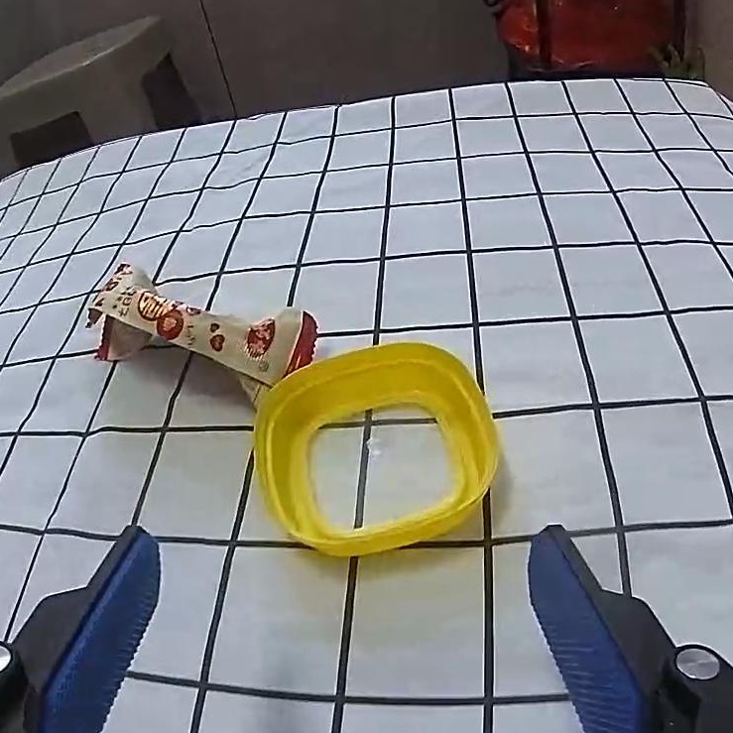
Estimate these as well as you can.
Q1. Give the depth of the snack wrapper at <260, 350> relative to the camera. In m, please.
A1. 0.201 m

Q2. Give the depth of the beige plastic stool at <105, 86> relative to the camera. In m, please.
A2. 0.743 m

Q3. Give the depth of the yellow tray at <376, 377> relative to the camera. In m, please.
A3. 0.206 m

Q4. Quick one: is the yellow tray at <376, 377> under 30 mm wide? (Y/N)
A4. N

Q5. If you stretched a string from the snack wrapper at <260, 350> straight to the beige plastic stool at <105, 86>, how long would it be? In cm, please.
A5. 75.4 cm

